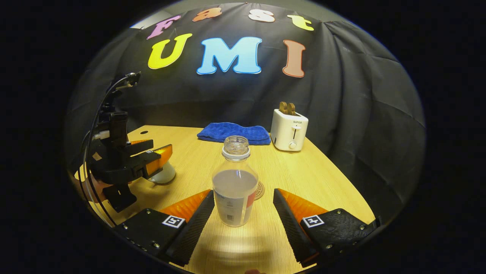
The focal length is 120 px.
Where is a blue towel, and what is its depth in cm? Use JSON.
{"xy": [218, 130], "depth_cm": 56.2}
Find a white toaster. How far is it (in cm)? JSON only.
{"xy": [289, 125], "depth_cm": 41.2}
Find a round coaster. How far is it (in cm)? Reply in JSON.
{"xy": [260, 188], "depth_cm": 27.3}
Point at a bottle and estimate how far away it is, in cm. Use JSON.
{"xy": [235, 177], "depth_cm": 13.3}
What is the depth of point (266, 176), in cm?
32.5
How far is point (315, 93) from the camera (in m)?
0.55
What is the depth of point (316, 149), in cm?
49.5
